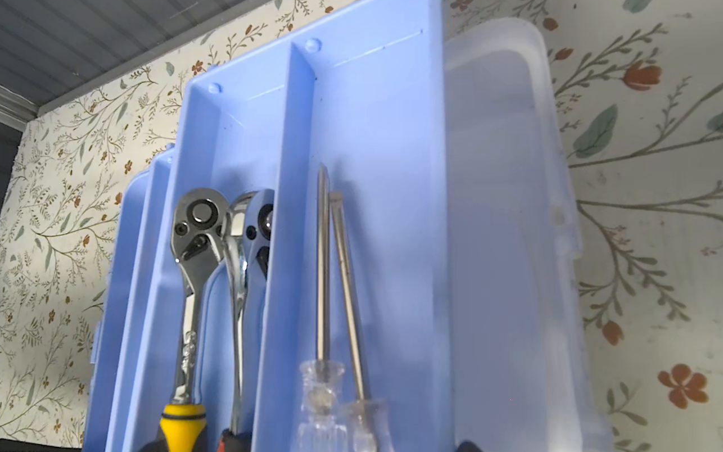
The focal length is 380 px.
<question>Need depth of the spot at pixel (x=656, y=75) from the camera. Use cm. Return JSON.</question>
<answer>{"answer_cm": 23}</answer>
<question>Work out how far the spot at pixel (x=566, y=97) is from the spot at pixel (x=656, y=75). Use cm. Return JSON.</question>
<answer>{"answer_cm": 4}</answer>
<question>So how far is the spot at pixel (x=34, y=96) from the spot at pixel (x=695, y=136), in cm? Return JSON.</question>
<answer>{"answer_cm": 94}</answer>
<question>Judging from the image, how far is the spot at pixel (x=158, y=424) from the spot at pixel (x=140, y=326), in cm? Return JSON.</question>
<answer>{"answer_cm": 5}</answer>
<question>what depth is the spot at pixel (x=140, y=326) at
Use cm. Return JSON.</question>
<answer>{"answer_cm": 17}</answer>
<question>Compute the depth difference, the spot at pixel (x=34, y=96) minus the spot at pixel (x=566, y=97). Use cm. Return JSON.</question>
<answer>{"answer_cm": 42}</answer>
